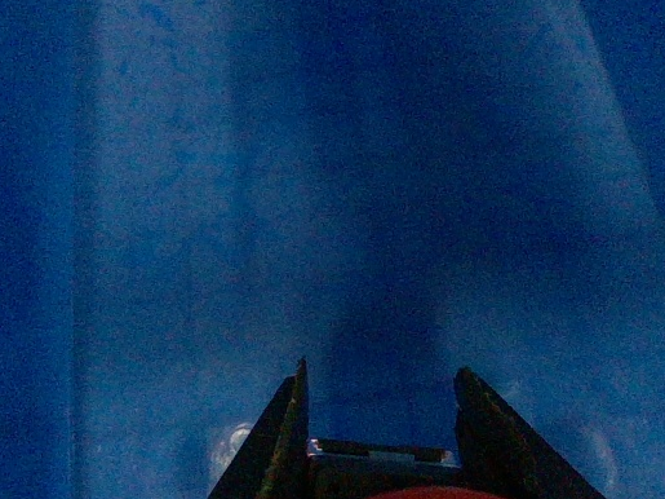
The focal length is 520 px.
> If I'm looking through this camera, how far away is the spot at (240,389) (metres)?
0.229 m
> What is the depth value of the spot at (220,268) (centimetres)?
25.1 cm
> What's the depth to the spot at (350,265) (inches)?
9.9 in
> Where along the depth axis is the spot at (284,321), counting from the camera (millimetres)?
241 mm
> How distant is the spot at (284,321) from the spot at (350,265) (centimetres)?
4.1 cm
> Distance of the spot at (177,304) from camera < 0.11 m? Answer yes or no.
No
